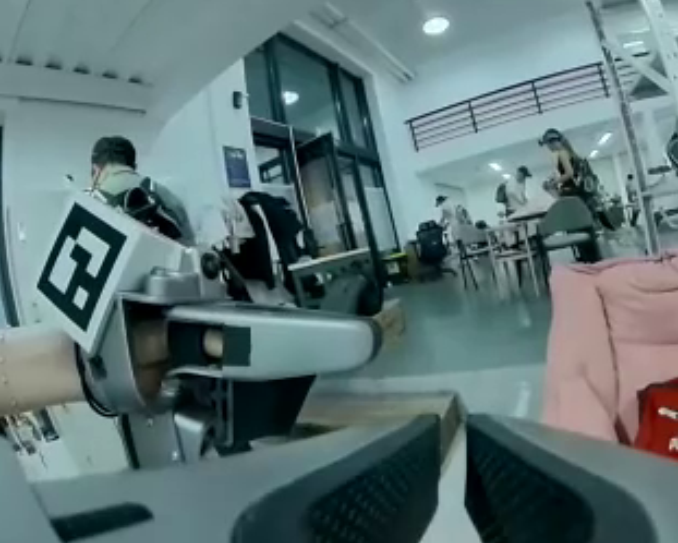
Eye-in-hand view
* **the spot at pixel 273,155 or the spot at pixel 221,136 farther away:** the spot at pixel 273,155
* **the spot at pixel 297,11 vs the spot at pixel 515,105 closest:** the spot at pixel 297,11
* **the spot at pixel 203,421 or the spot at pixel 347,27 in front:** the spot at pixel 203,421
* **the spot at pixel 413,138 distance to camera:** 6.1 meters
